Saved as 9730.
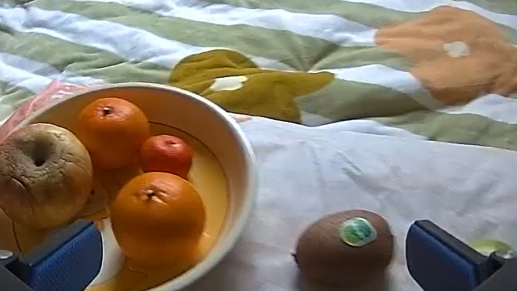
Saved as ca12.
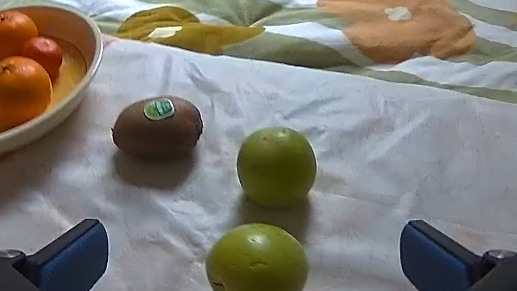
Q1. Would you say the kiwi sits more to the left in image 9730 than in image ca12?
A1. no

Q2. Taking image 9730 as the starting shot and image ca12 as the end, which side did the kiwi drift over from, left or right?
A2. right

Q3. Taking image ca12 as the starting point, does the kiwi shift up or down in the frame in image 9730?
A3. down

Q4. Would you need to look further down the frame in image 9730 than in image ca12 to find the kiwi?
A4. yes

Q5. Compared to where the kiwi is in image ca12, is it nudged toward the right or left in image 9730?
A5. right

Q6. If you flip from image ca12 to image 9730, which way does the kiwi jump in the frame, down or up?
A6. down

